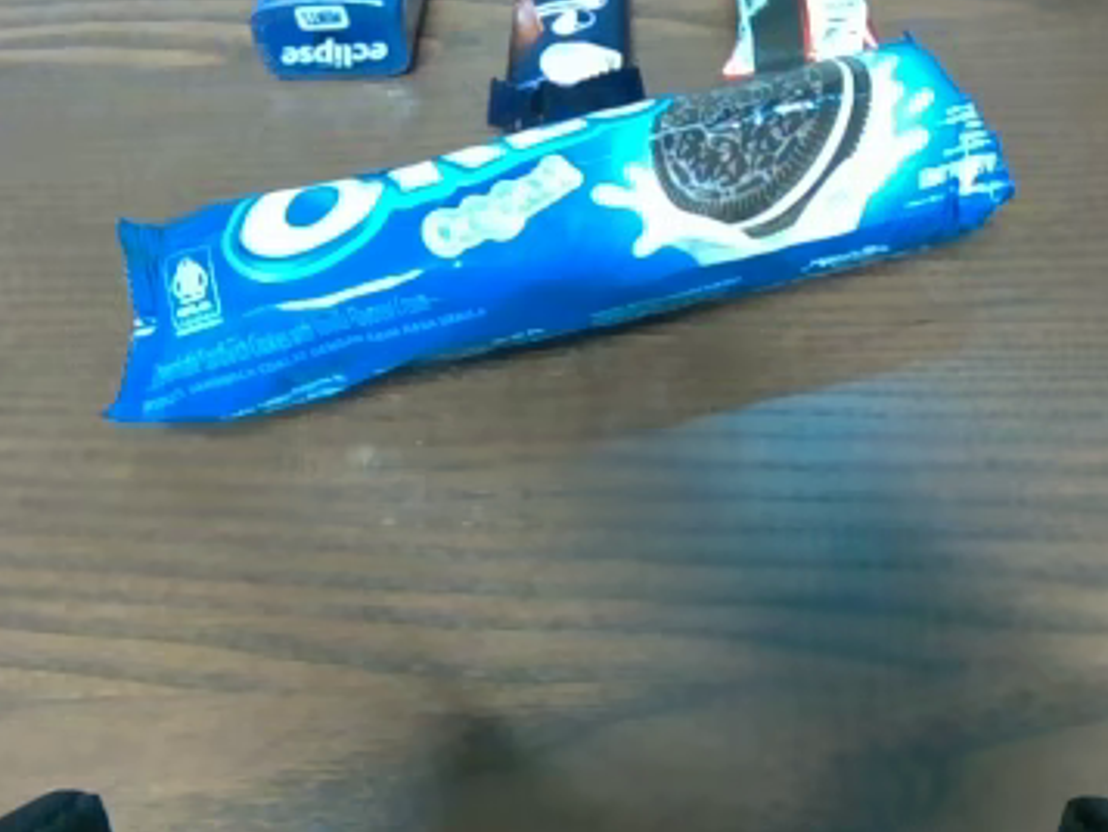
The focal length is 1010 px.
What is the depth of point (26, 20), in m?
0.294
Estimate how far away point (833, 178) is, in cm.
19.5
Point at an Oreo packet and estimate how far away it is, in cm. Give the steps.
Position in the image: (640, 209)
Endpoints: (135, 331), (987, 132)
Size in pixels = √((987 - 135)² + (331 - 132)²) = 875 px
Real size ≈ 17.0 cm
Distance from the camera = focal length × real size / size in pixels = 1010 × 17.0 / 875 = 19.6 cm
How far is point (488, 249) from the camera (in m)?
0.192
